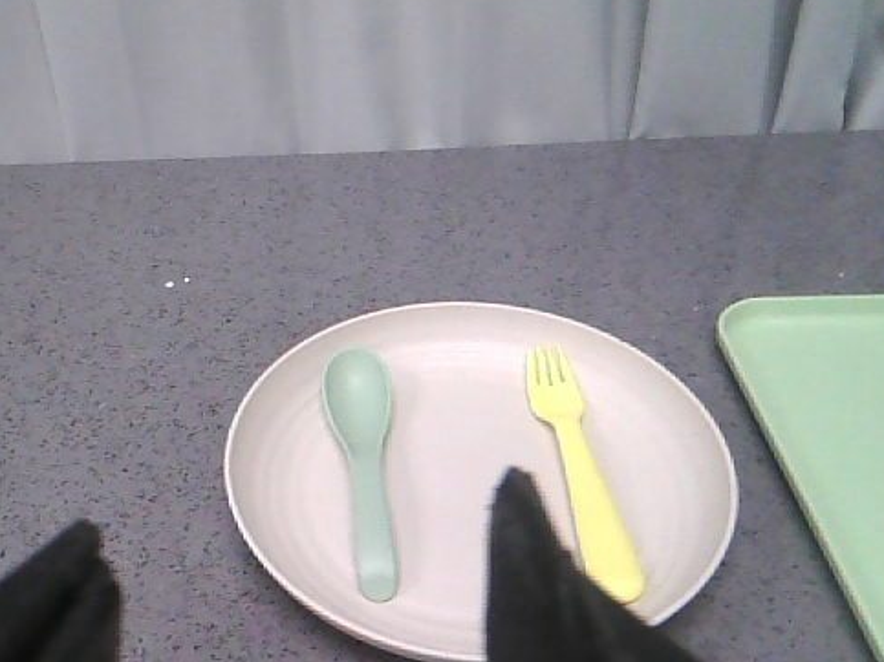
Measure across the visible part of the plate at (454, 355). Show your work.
Actual size ≈ 21.9 cm
Opposite edges: (245, 535), (710, 419)
Size in pixels = √((710 - 245)² + (535 - 419)²) = 479 px
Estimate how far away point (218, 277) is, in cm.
58.3
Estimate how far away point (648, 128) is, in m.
0.703
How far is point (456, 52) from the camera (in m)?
0.665
